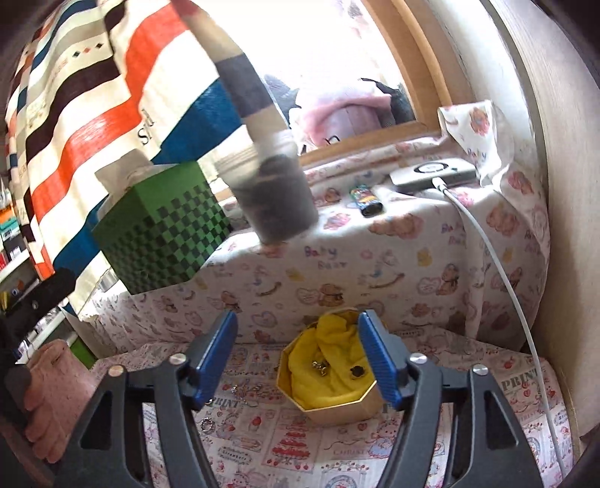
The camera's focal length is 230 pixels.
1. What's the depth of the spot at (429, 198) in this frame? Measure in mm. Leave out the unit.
183
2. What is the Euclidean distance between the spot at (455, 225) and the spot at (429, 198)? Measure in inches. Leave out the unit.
1.4
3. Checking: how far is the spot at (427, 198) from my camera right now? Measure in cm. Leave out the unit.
18.5
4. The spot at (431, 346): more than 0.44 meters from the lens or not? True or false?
false
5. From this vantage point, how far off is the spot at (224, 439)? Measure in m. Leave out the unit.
0.183
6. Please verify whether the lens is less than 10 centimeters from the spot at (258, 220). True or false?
false
